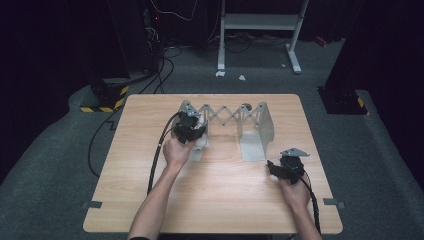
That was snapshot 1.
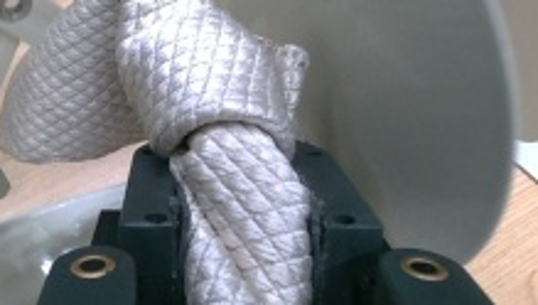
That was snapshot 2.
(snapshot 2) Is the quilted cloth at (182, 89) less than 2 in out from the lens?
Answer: nope
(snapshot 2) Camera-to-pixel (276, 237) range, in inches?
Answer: 3.2
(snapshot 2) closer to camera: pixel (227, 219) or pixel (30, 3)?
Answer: pixel (227, 219)
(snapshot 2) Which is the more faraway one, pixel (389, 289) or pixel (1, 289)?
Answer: pixel (1, 289)
